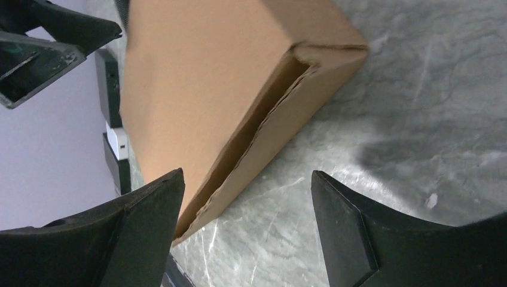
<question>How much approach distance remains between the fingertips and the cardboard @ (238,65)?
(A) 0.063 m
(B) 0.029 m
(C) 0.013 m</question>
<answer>B</answer>
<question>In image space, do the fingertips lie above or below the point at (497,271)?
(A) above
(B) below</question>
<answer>A</answer>
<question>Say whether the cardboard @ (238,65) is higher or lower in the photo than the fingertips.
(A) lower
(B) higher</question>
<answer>B</answer>
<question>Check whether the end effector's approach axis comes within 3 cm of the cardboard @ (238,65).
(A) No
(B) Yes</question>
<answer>A</answer>
